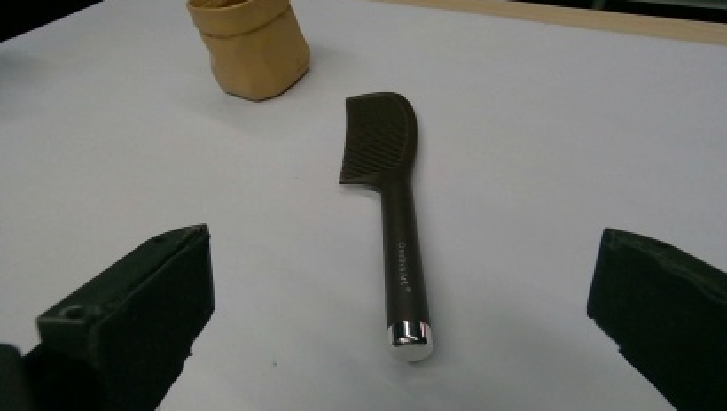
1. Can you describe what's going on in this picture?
A dark utensil with a flat, ridged head and a shiny end cap lies on a pale tabletop between two dark gripper jaws. Behind it, partly cut off by the top of the photo, stands a tan container with a folded rim.
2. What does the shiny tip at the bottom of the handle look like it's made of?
It looks like polished metal, or plastic with a chrome finish.
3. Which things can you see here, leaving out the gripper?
A dark utensil with a ridged head, a tan container with a folded rim, and the pale tabletop they're on.
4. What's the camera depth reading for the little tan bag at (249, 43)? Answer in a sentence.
In this image, the depth of the little tan bag at (249, 43) is roughly 29.0 centimeters.
